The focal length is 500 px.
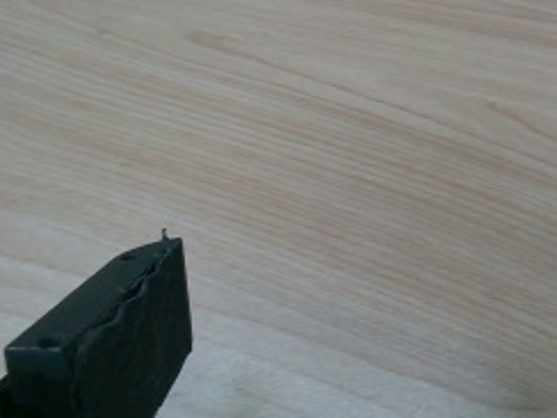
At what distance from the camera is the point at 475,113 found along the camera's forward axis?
16.1cm

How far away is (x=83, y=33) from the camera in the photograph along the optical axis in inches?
8.27

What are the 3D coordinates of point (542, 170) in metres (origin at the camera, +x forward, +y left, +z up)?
(0.145, -0.082, 0.012)

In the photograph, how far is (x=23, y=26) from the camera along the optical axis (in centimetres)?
21.7

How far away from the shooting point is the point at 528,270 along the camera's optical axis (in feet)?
0.416

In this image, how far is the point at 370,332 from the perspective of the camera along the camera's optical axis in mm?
124

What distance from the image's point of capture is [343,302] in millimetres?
129

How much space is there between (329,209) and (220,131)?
48 millimetres

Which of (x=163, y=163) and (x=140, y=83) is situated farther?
(x=140, y=83)

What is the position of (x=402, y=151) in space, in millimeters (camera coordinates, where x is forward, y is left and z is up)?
(156, -40, 18)

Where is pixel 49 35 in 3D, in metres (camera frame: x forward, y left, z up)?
(0.212, 0.088, 0.068)

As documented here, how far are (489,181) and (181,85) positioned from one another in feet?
0.367

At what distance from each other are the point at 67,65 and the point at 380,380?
0.530 feet

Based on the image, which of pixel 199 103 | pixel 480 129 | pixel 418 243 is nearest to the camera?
pixel 418 243

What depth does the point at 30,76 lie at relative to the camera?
7.79 inches

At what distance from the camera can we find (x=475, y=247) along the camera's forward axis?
13.3 centimetres

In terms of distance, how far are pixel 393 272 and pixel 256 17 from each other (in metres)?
0.125

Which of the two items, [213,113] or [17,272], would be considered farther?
[213,113]

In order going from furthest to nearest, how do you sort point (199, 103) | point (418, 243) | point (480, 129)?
point (199, 103) > point (480, 129) > point (418, 243)

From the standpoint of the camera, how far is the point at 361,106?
0.556 feet

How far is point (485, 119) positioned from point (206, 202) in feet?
0.310

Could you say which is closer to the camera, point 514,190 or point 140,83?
point 514,190

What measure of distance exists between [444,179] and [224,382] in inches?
3.38
